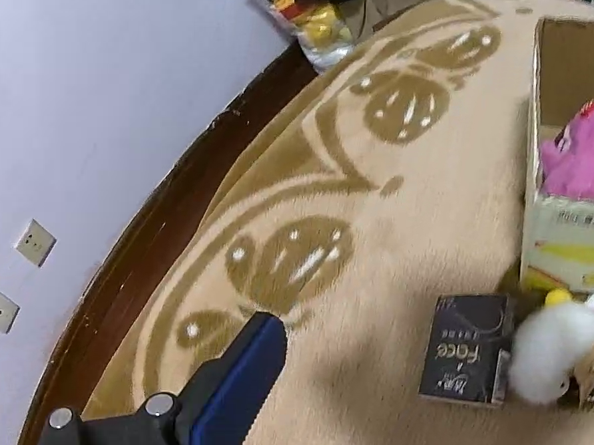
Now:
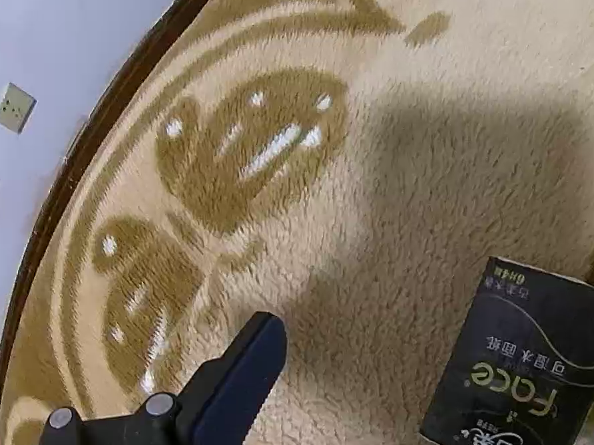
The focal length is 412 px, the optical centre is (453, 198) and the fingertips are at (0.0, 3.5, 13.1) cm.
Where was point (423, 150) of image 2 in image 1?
[396, 253]
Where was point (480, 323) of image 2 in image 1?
[437, 327]
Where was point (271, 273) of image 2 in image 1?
[318, 326]
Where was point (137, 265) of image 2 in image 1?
[216, 340]
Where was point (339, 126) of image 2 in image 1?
[348, 245]
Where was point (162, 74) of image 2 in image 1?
[218, 221]
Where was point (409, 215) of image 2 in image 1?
[393, 286]
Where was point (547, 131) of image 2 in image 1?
[464, 232]
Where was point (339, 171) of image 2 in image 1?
[352, 269]
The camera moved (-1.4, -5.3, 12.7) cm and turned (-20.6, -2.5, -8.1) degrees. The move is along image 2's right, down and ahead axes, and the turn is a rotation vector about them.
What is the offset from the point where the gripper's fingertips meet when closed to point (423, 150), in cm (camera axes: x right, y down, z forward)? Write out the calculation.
Match in image 1: (396, 253)
Lens distortion: small
With the camera's turn undone = (396, 253) rotated by (20.6, 2.5, 8.1) degrees = (417, 96)
Shift in y = 96 - 150 = -54 px
Pixels from centre = 96 - 198 = -102 px
Depth = (focal length · move down - pixels from centre · move ahead) / shift = (412 · (-5.3) - (-102) · 12.7) / (-54) = (-2183.6 - (-1295.4)) / (-54) = -888.2 / (-54) = 16.4 cm
Right of the camera = (x - centre x) · depth / focal length = (423 - 453) · 16.4 / 412 = -1.2 cm
Down from the camera = (y - centre y) · depth / focal length = (150 - 198) · 16.4 / 412 = -1.9 cm
Offset = (right, down, depth) - fingertips = (-1.2, -1.9, 16.4) - (0.0, 3.5, 13.1) = (-1.2, -5.4, 3.3) cm
Between the fingers? no
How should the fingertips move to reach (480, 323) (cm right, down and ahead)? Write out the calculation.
Match in image 1: (437, 327)
Lens distortion: small
With the camera's turn undone = (437, 327) rotated by (20.6, 2.5, 8.1) degrees = (448, 173)
Shift in y = 173 - 323 = -150 px
Pixels from centre = 173 - 198 = -25 px
Depth = (focal length · move down - pixels from centre · move ahead) / shift = (412 · (-5.3) - (-25) · 12.7) / (-150) = (-2183.6 - (-317.5)) / (-150) = -1866.1 / (-150) = 12.4 cm
Right of the camera ≈ 0.9 cm
Down from the camera ≈ 3.9 cm
Offset = (right, down, depth) - fingertips = (0.9, 3.9, 12.4) - (0.0, 3.5, 13.1) = (0.9, 0.4, -0.7) cm
Between the fingers? yes
